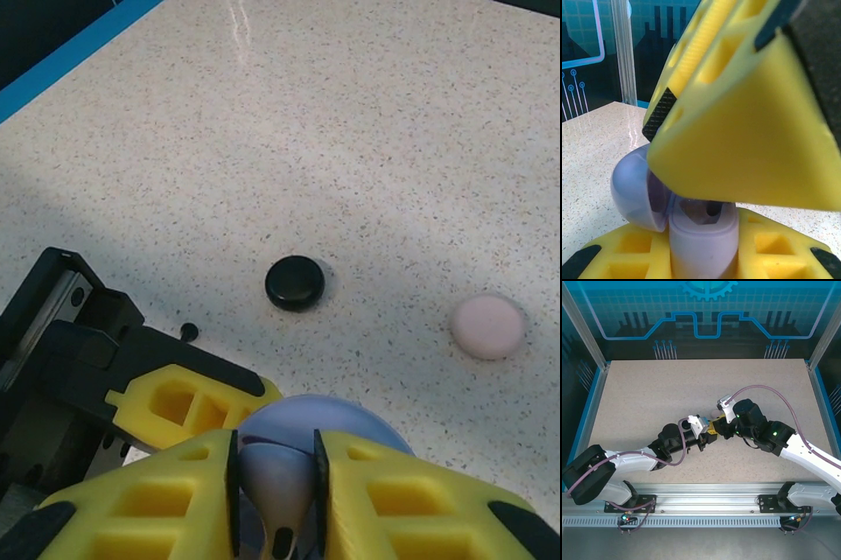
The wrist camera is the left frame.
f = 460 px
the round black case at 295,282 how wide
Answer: 48 mm
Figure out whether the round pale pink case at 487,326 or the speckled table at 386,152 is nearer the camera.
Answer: the round pale pink case
